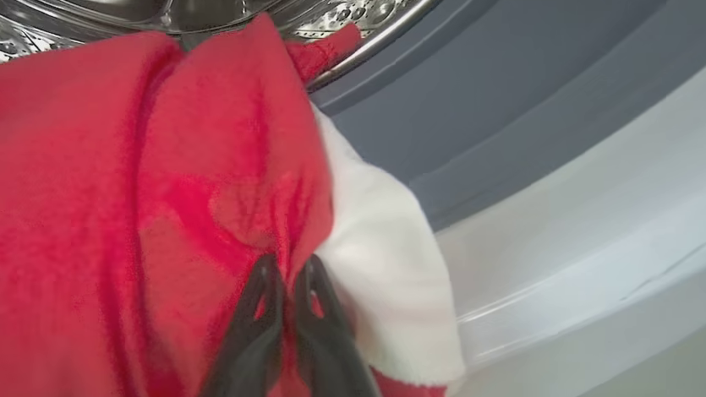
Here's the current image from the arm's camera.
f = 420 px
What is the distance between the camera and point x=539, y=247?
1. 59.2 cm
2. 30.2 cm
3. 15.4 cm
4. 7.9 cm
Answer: 3
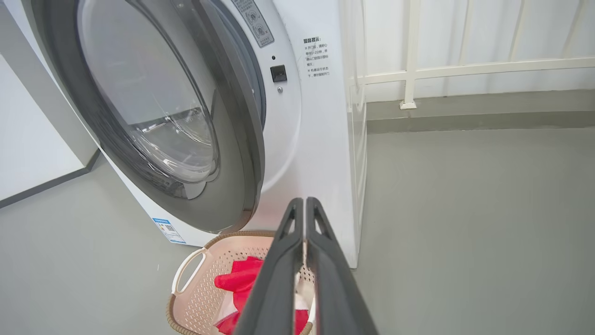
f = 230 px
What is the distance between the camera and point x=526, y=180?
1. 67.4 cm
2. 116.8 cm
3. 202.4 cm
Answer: 1
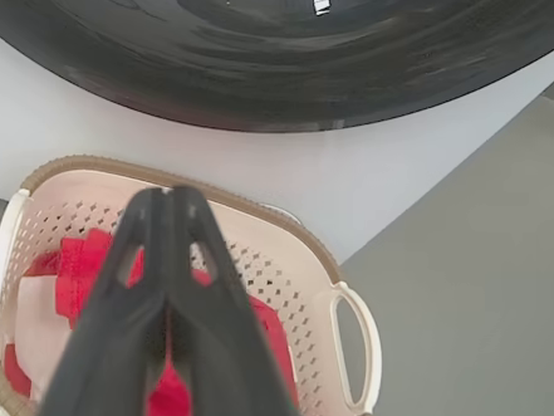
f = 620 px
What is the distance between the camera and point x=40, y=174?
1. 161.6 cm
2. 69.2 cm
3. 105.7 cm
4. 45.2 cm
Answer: 4
